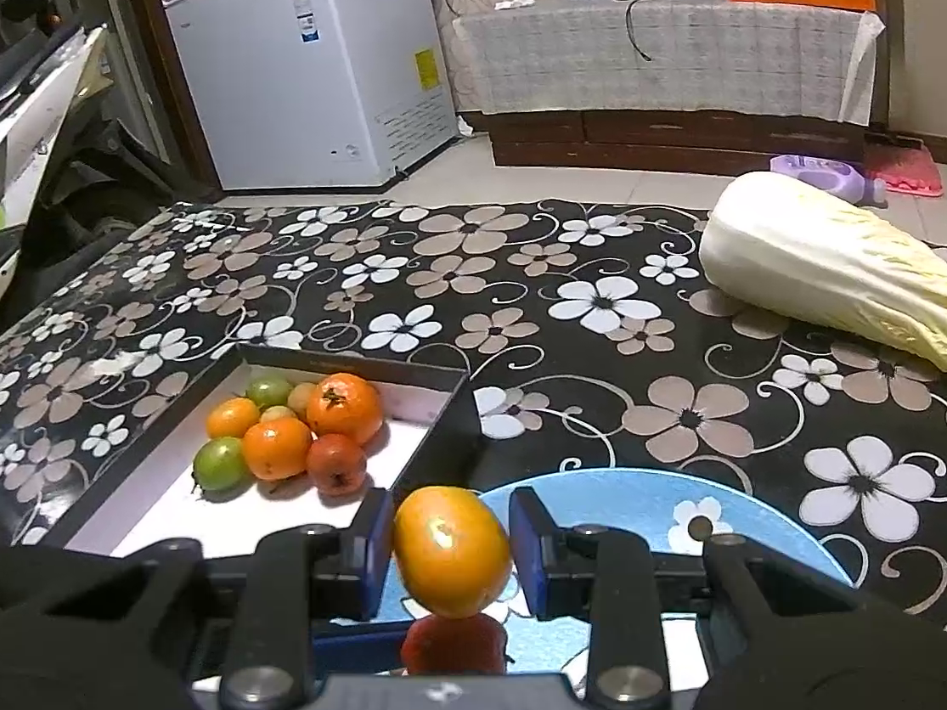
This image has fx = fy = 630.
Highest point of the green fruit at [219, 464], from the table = 1.2 in
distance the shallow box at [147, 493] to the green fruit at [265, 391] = 3.9 in
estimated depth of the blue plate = 9.7 in
